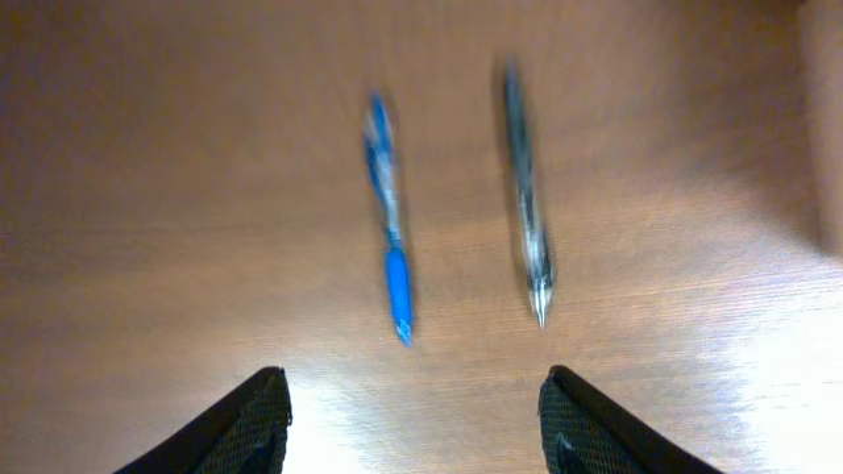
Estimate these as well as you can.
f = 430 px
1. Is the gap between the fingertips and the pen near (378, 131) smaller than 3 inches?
No
